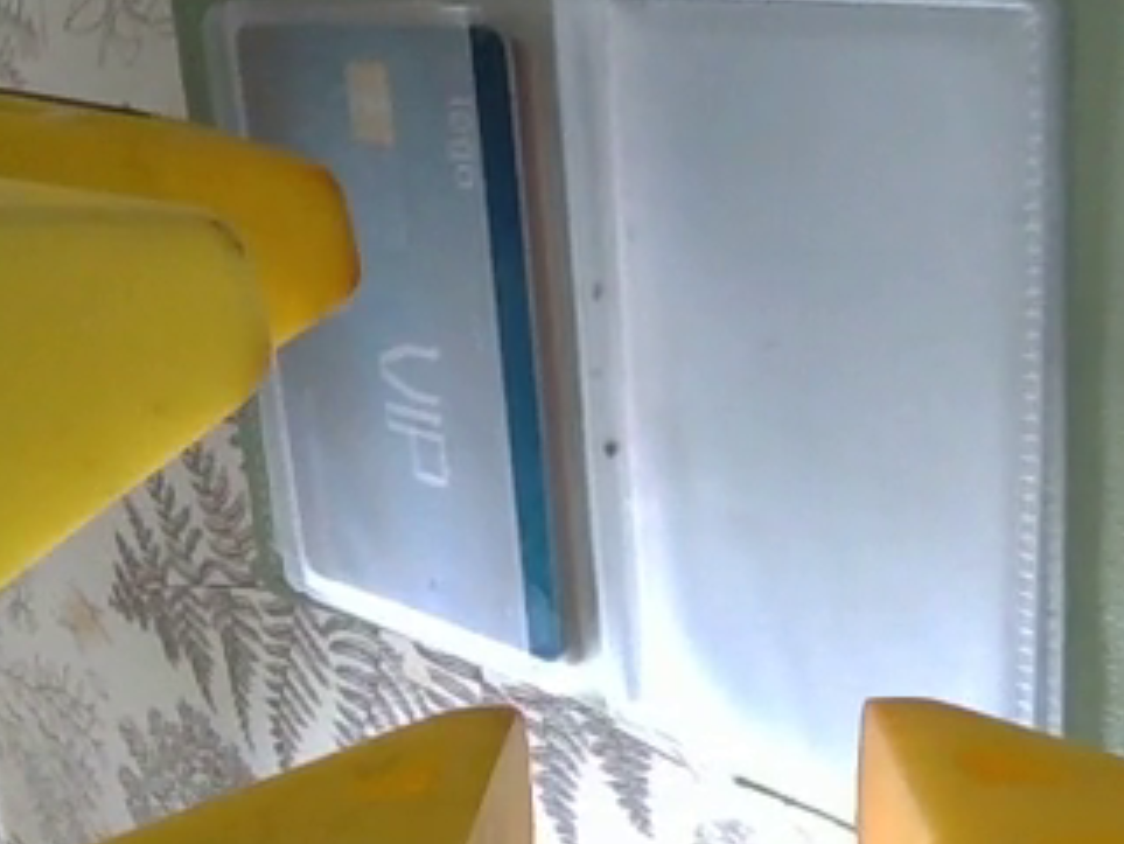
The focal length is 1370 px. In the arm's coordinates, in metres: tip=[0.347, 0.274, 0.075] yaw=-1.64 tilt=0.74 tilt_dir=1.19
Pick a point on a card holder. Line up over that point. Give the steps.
Card holder: pixel (842, 355)
Where the gripper would land: (1054, 512)
Offset right in the image ≈ -0.024 m
Offset up in the image ≈ 0.011 m
Image right, in the arm's axes = (cos(yaw), sin(yaw)) = (cos(-1.64), sin(-1.64)) = (-0.069, -0.998)
Image up, in the arm's axes = (-sin(yaw), cos(yaw)) = (0.998, -0.069)
Move = offset right · image right + offset up · image up = -0.024 · (-0.069, -0.998) + 0.011 · (0.998, -0.069) = (0.013, 0.023) m
New position = tip + move = (0.347, 0.274) + (0.013, 0.023) = (0.360, 0.297) m
Length of the move = √(0.013² + 0.023²) = 0.026 m
Lined up before the move (within 0.02 m)? 0.026 ≥ 0.02, so no
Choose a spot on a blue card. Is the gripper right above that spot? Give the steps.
Blue card: pixel (407, 337)
Where the gripper would land: (1054, 512)
Offset right in the image ≈ -0.093 m
Offset up in the image ≈ 0.001 m
Image right, in the arm's axes = (cos(yaw), sin(yaw)) = (cos(-1.64), sin(-1.64)) = (-0.069, -0.998)
Image up, in the arm's axes = (-sin(yaw), cos(yaw)) = (0.998, -0.069)
Move = offset right · image right + offset up · image up = -0.093 · (-0.069, -0.998) + 0.001 · (0.998, -0.069) = (0.007, 0.093) m
New position = tip + move = (0.347, 0.274) + (0.007, 0.093) = (0.354, 0.367) m
Length of the move = √(0.007² + 0.093²) = 0.093 m
Lined up (within 0.02 m)? 0.093 ≥ 0.02, so no
